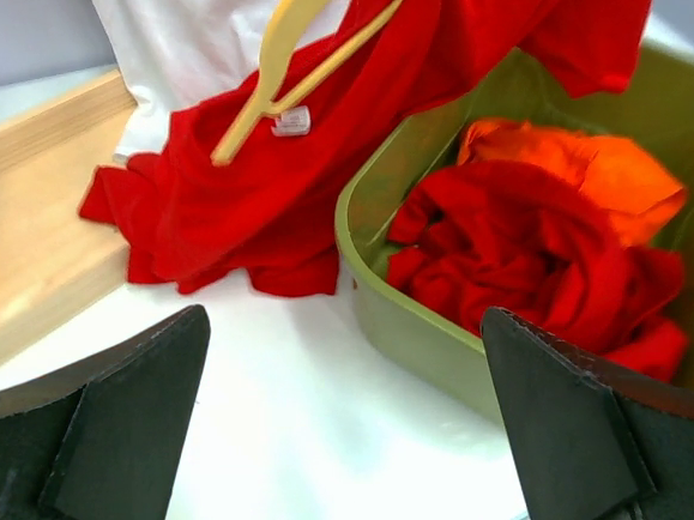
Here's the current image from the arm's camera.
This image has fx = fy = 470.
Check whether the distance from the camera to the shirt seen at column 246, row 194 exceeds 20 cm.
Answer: Yes
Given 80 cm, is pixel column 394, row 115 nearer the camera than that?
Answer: Yes
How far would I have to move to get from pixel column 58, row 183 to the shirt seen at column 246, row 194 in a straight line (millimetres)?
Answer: About 322 mm apart.
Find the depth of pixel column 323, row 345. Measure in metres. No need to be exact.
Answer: The camera is 0.45 m from pixel column 323, row 345.
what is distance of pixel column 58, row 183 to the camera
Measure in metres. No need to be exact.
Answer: Maybe 0.54 m.
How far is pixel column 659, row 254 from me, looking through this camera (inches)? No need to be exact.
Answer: Estimated at 14 in.
